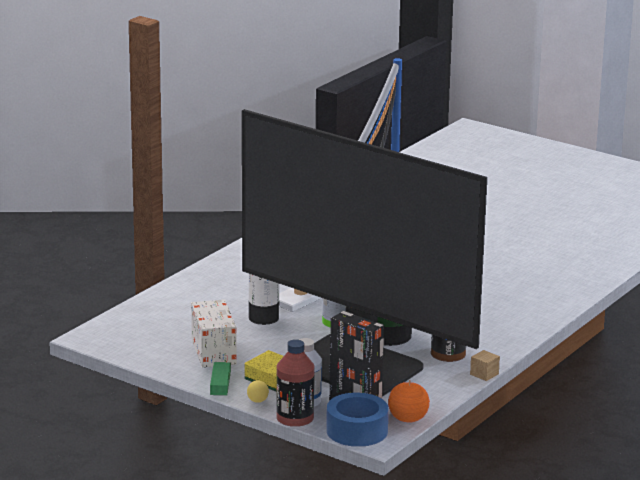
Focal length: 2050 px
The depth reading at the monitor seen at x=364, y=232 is 371 cm.
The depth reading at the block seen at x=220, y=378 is 375 cm.
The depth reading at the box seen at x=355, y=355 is 364 cm.
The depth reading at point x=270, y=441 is 508 cm.
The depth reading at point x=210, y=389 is 373 cm.
